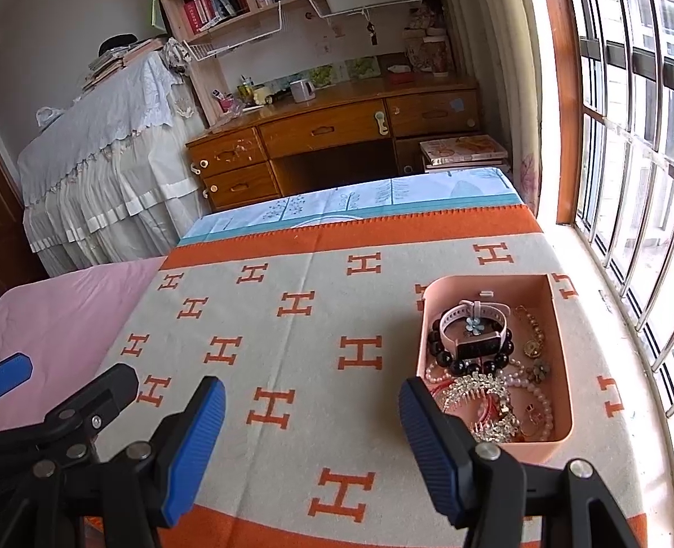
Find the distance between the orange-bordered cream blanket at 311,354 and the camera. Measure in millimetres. 367 millimetres
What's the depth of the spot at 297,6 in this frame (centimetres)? 118.2 centimetres
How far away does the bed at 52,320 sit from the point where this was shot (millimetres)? 851 millimetres
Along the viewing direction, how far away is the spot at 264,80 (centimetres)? 156.3 centimetres
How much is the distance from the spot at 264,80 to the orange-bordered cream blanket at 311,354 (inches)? 65.3 inches
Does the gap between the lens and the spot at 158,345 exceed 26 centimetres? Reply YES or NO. YES
